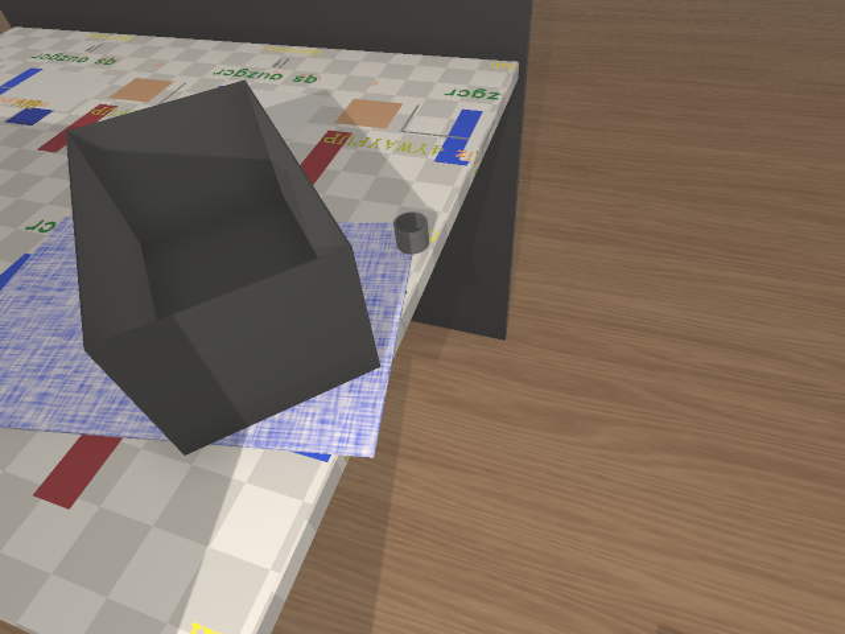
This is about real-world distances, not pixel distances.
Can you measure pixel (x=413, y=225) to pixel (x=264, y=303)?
9.3 inches

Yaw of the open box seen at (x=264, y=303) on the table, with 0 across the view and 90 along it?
63°

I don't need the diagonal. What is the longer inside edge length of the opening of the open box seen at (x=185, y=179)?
10.7 inches

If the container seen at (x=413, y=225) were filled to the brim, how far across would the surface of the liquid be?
1.2 inches

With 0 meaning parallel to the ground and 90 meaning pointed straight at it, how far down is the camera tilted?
49°

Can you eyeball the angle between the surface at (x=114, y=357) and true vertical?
0°

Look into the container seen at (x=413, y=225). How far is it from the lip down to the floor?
0.8 inches

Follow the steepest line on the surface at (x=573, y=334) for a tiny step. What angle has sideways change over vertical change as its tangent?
90°

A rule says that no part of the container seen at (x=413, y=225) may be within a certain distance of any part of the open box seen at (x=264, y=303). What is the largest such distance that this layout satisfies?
2.9 inches

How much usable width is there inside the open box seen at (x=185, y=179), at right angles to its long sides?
6.3 inches

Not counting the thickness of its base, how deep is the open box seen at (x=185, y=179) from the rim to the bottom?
5.2 inches

